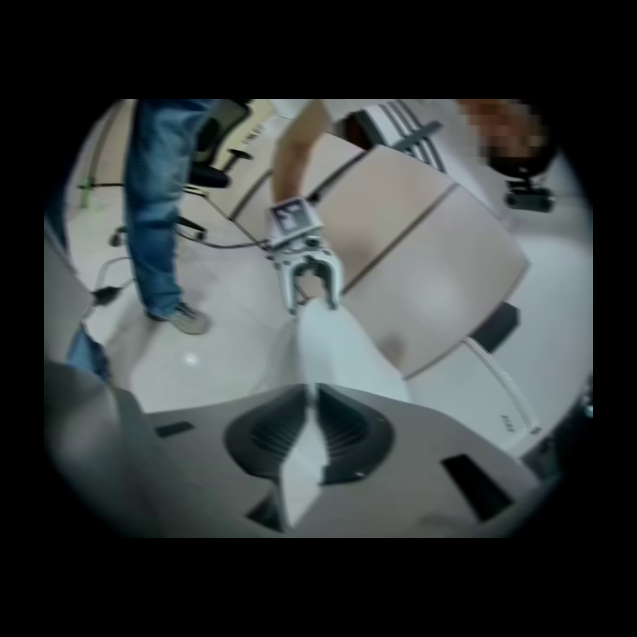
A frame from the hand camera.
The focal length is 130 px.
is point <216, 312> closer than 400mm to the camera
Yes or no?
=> No.
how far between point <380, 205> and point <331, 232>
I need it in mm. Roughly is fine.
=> Looks like 502mm.
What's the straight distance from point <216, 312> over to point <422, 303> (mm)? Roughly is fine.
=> The distance is about 1291mm.
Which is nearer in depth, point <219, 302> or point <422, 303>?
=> point <219, 302>
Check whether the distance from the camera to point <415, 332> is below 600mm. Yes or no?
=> No.
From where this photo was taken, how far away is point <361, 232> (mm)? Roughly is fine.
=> Maybe 985mm.
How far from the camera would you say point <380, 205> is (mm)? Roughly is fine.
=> About 858mm.
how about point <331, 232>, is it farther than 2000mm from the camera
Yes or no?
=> No.
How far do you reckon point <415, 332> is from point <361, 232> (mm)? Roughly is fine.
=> About 916mm apart.
